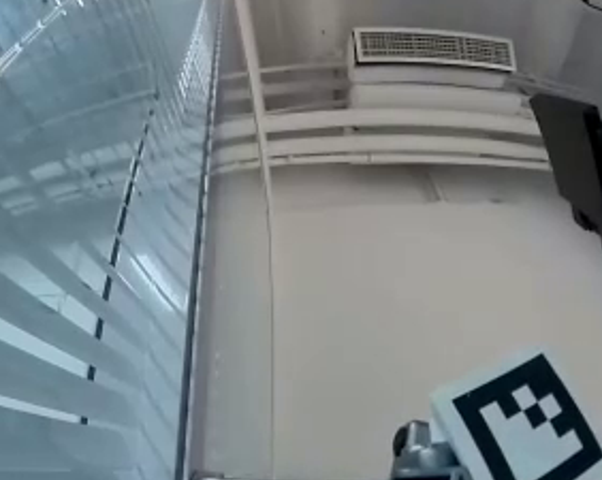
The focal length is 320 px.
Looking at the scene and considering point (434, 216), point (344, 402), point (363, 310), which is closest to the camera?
point (344, 402)

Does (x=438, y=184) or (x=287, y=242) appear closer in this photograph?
(x=287, y=242)

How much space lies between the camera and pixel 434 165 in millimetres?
2281

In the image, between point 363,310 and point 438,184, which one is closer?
point 363,310

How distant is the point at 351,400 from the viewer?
1335 millimetres

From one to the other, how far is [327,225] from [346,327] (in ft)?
1.964

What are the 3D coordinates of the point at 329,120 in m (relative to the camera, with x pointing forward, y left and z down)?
(1.592, -0.149, -0.566)

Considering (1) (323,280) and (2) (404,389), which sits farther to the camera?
(1) (323,280)

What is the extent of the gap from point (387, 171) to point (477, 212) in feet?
1.989

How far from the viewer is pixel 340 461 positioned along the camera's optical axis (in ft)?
3.887

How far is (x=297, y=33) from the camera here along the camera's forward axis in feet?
5.808

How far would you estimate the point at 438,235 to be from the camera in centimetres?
191.6

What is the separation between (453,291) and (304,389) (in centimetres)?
94.6

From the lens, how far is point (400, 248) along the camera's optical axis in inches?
71.90

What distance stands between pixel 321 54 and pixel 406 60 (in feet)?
1.755

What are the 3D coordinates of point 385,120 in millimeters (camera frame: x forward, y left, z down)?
(1648, -421, -584)

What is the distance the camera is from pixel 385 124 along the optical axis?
5.500ft

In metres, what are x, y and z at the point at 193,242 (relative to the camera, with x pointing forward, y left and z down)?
(0.223, 0.076, 0.000)

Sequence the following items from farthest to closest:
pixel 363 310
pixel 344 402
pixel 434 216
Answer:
pixel 434 216
pixel 363 310
pixel 344 402

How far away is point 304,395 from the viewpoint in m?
1.315

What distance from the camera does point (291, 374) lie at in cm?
136.1

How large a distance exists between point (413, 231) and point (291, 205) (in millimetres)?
698

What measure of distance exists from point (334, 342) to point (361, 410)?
0.330 metres
